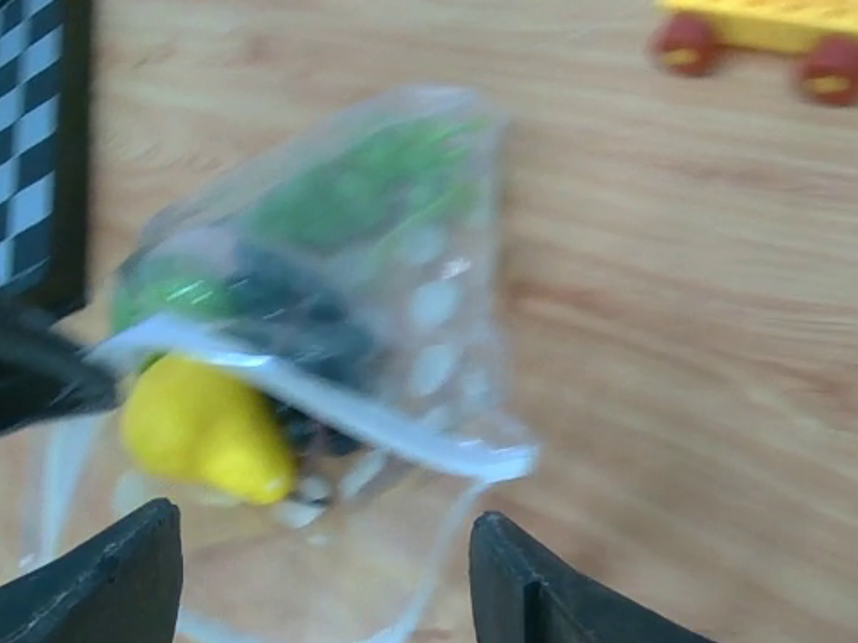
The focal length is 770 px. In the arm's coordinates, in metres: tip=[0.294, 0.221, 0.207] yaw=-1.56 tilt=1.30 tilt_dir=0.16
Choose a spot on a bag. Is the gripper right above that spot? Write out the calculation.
Bag: at (338, 322)
Where the gripper would land: (567, 630)
Error right in the image ≈ -0.090 m
Error up in the image ≈ 0.149 m
Image right, in the arm's axes = (cos(yaw), sin(yaw)) = (cos(-1.56), sin(-1.56)) = (0.011, -1.000)
Image up, in the arm's axes = (-sin(yaw), cos(yaw)) = (1.000, 0.011)
Move = error right × image right + error up × image up = -0.090 × (0.011, -1.000) + 0.149 × (1.000, 0.011) = (0.148, 0.092) m
Target = tip + move = (0.294, 0.221) + (0.148, 0.092) = (0.442, 0.313) m
Length of the move = √(0.148² + 0.092²) = 0.174 m
Lined up (within 0.02 m)? 0.174 ≥ 0.02, so no
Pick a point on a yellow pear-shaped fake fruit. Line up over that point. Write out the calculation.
Yellow pear-shaped fake fruit: at (201, 435)
Where the gripper would land: (567, 630)
Error right in the image ≈ -0.143 m
Error up in the image ≈ 0.089 m
Image right, in the arm's axes = (cos(yaw), sin(yaw)) = (cos(-1.56), sin(-1.56)) = (0.011, -1.000)
Image up, in the arm's axes = (-sin(yaw), cos(yaw)) = (1.000, 0.011)
Move = error right × image right + error up × image up = -0.143 × (0.011, -1.000) + 0.089 × (1.000, 0.011) = (0.087, 0.144) m
Target = tip + move = (0.294, 0.221) + (0.087, 0.144) = (0.381, 0.365) m
Length of the move = √(0.087² + 0.144²) = 0.168 m
Lined up before moving (within 0.02 m)? 0.168 ≥ 0.02, so no
